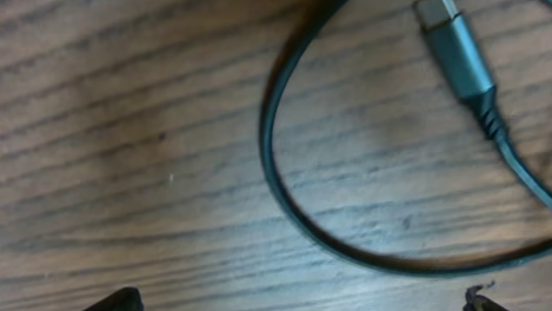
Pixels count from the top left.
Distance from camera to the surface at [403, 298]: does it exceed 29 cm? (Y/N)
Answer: N
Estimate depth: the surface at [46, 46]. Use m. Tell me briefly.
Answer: Along the camera's viewing axis, the surface at [46, 46] is 0.105 m out.
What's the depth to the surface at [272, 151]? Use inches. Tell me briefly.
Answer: Looking through the camera, the surface at [272, 151] is about 4.6 in away.
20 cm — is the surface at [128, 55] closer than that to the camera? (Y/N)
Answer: Y
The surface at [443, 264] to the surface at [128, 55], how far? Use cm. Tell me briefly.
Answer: Measured in 3D, the distance from the surface at [443, 264] to the surface at [128, 55] is 12.5 cm.
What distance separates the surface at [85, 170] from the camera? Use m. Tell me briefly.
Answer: The z-distance from the camera to the surface at [85, 170] is 0.121 m.
